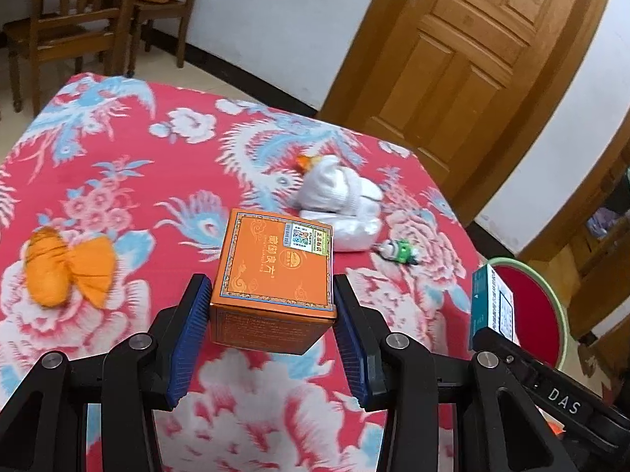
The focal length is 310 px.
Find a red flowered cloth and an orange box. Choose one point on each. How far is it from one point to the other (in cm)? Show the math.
Red flowered cloth: pixel (126, 160), depth ≈ 27.0 cm
Orange box: pixel (272, 301), depth ≈ 10.2 cm
Gap in the image plane ≈ 15.6 cm
Depth gap = 27.0 - 10.2 = 16.8 cm
Distance = √(gap in the image plane² + depth gap²) = √(15.6² + 16.8²) = 22.9 cm
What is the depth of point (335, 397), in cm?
17.7
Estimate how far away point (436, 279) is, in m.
0.295
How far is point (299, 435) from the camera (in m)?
0.152
